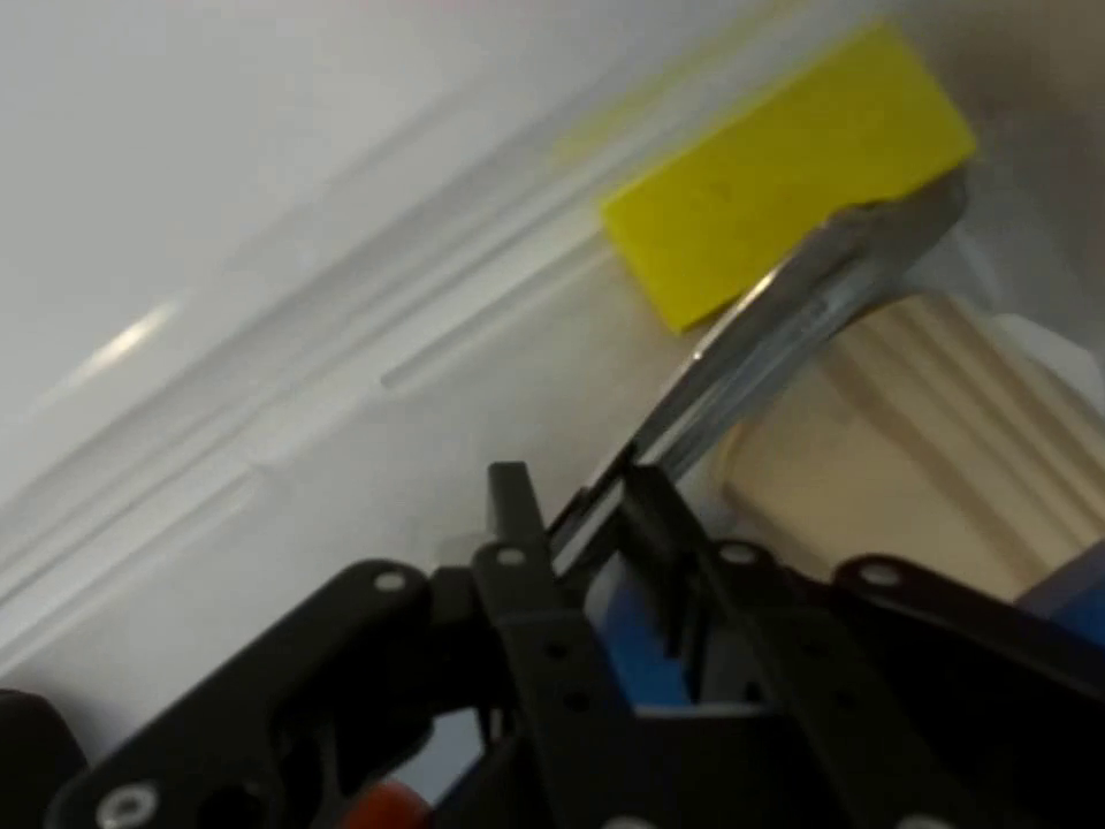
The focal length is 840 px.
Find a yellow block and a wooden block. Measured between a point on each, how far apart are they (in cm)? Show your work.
Yellow block: at (855, 134), depth ≈ 15.3 cm
Wooden block: at (927, 456), depth ≈ 16.6 cm
Difference in the image plane ≈ 6.3 cm
Depth difference = 16.6 - 15.3 = 1.3 cm
Straight-line distance = sqrt(difference in the image plane^2 + depth difference^2) = sqrt(6.3^2 + 1.3^2) = 6.4 cm
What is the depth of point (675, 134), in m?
0.178
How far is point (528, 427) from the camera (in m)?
0.196
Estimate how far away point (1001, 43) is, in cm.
17.0
